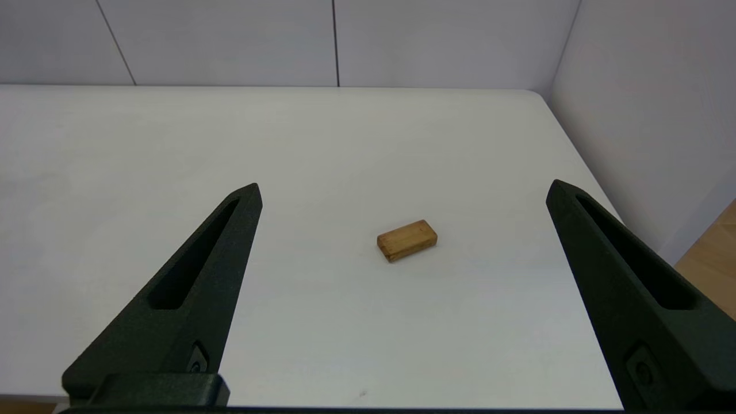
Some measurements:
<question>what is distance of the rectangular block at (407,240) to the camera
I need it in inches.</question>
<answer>15.8</answer>
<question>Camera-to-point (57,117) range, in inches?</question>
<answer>26.0</answer>
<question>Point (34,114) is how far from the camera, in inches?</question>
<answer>26.3</answer>
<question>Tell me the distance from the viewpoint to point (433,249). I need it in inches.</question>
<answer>16.2</answer>
